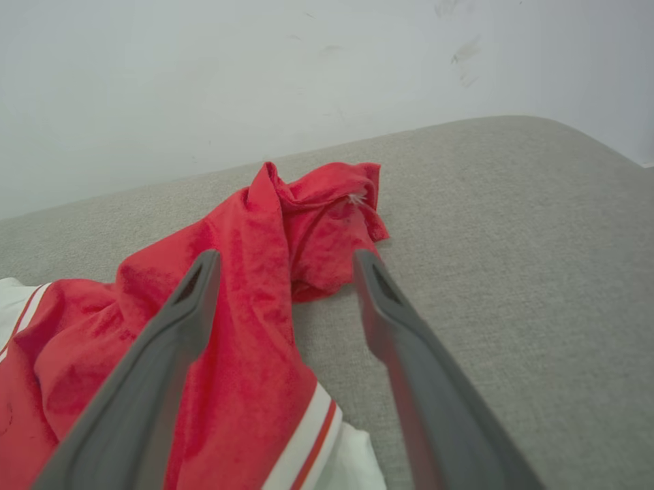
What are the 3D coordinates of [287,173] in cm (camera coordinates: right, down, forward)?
(-4.4, -8.0, 36.5)

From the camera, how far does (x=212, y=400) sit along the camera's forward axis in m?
0.15

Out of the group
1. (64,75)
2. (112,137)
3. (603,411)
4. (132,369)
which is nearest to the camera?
(132,369)

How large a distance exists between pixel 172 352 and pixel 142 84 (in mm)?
565

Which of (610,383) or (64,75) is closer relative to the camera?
(610,383)

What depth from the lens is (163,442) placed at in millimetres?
62

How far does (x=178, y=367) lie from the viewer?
71 mm

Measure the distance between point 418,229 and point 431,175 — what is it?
82mm

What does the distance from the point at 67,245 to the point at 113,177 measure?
0.33 m

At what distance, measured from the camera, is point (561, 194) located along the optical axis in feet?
0.93

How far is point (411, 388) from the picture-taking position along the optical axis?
0.07 meters

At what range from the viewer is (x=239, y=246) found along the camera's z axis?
0.18 metres

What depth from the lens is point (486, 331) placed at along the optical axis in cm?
20.3

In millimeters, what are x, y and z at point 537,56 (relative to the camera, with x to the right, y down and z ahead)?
(343, -309, 569)

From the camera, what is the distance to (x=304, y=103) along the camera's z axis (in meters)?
0.56

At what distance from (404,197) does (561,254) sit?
0.12 m

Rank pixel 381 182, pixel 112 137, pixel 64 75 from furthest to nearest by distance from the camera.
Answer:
pixel 112 137, pixel 64 75, pixel 381 182

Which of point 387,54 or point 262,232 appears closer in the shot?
point 262,232

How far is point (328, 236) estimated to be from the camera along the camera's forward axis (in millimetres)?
205

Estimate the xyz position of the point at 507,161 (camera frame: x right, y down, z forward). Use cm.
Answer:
(16.8, -7.9, 33.0)

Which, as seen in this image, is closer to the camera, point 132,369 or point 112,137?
point 132,369

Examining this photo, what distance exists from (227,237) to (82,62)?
494 mm

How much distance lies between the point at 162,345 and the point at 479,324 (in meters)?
0.19
